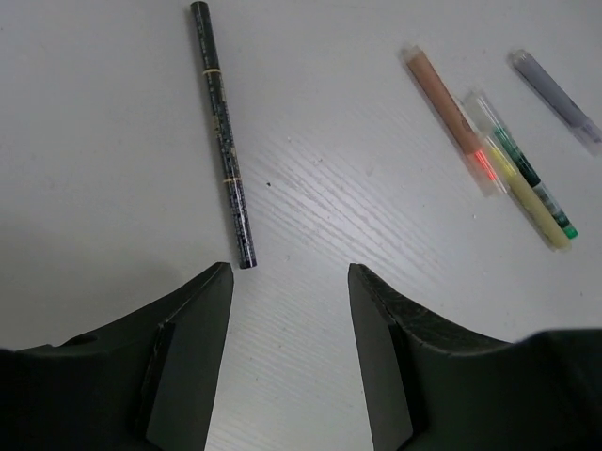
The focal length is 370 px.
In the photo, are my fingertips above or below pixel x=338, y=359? above
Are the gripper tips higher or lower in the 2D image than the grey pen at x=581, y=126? lower
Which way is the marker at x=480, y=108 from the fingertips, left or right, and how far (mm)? right: 130 millimeters
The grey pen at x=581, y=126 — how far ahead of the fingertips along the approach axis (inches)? approx. 6.5 inches
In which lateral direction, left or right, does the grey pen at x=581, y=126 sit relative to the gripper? right
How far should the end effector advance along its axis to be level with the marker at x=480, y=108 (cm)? approx. 14.6 centimeters
